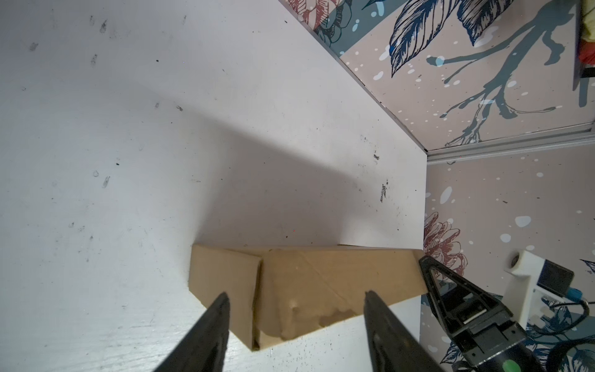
1. How far apart are the jaw tips and the cardboard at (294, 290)? Answer in millimeters.
51 mm
